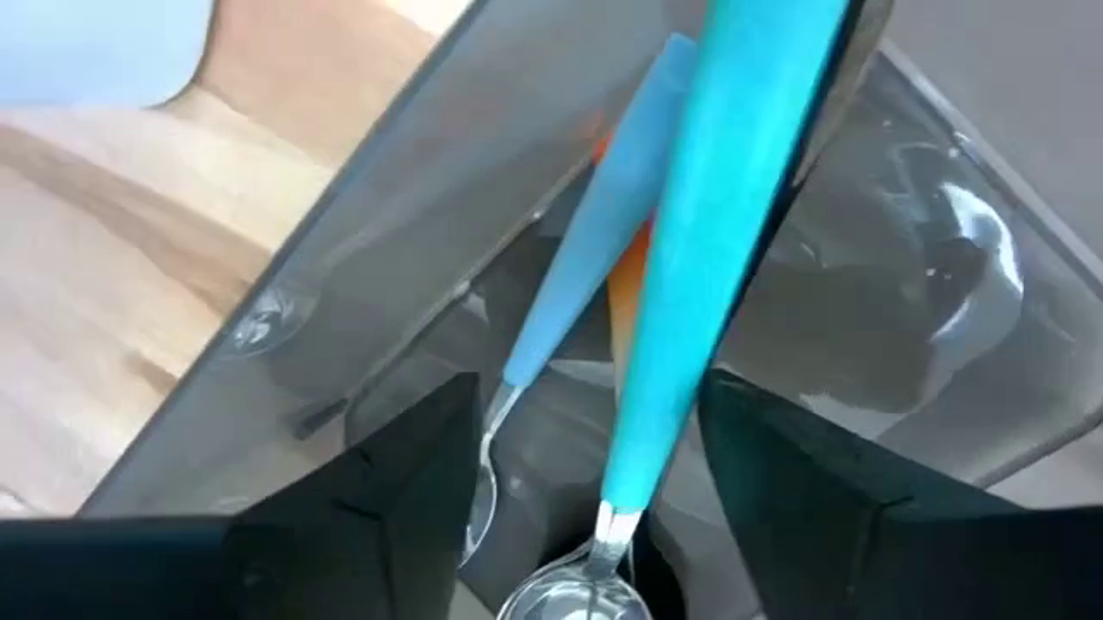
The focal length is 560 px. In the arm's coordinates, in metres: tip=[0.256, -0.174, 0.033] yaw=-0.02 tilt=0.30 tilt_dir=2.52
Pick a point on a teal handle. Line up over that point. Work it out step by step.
Teal handle: at (617, 204)
Spot straight below the gripper: (619, 365)
Error right in the image ≈ -0.001 m
Error up in the image ≈ 0.038 m
Image right, in the arm's axes = (cos(yaw), sin(yaw)) = (cos(-0.02), sin(-0.02)) = (1.000, -0.020)
Image up, in the arm's axes = (-sin(yaw), cos(yaw)) = (0.020, 1.000)
Move = error right × image right + error up × image up = -0.001 × (1.000, -0.020) + 0.038 × (0.020, 1.000) = (0.000, 0.038) m
New position = tip + move = (0.256, -0.174) + (0.000, 0.038) = (0.256, -0.136) m
Distance to move = √(0.000² + 0.038²) = 0.038 m
Lined up before the move (within 0.02 m)? 0.038 ≥ 0.02, so no
